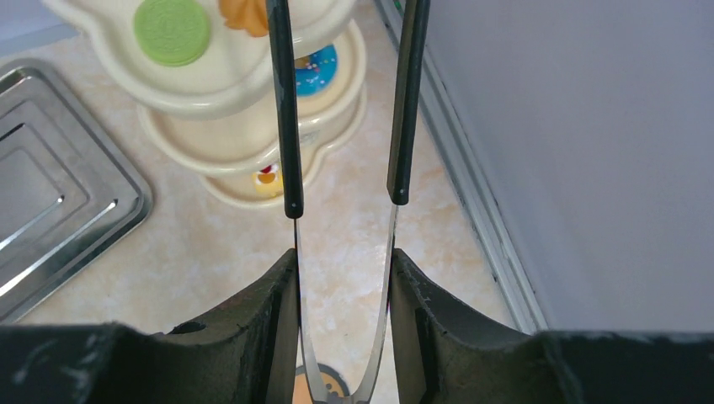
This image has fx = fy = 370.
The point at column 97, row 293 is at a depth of 43 centimetres.
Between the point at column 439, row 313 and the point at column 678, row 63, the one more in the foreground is the point at column 439, row 313.
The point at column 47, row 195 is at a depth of 44 centimetres.
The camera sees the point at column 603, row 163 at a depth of 30 centimetres.
